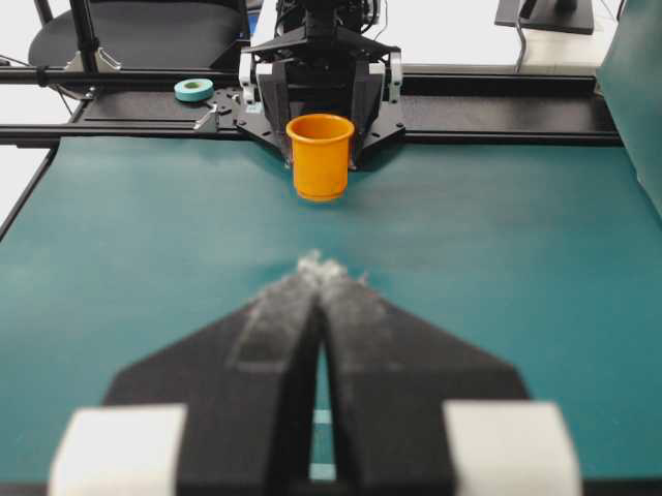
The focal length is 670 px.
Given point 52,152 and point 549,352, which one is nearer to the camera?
point 549,352

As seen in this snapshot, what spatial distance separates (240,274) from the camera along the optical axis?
57.6 centimetres

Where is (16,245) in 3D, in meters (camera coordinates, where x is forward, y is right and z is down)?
(0.603, -0.279, -0.011)

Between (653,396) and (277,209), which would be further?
(277,209)

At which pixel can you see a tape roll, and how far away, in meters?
(192, 89), 0.860 meters

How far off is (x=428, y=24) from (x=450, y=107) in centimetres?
41.2

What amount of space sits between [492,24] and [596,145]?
513mm

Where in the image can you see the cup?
[321,155]

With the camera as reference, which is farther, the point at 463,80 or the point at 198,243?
the point at 463,80

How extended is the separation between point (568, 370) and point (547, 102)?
1.665 feet

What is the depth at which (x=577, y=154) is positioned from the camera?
78.4cm

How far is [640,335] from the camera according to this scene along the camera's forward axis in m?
0.53

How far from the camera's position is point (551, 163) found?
2.498ft

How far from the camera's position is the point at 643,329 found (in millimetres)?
534

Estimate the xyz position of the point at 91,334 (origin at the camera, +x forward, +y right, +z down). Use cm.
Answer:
(51.0, -17.8, 5.8)

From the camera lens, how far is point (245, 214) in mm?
654

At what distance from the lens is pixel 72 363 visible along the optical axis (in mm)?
485

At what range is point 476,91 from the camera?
2.996ft

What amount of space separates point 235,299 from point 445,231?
21.5 cm
